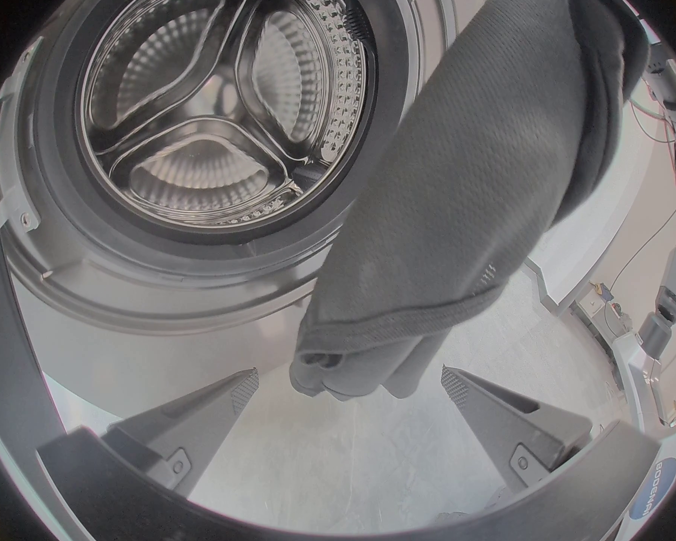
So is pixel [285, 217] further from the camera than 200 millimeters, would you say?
yes
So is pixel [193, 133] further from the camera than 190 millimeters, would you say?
yes
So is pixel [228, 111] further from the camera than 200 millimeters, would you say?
yes
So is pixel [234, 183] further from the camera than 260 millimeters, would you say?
yes
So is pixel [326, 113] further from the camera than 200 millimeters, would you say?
yes
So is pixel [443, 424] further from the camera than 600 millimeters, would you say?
no
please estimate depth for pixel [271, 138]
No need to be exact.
362 millimeters
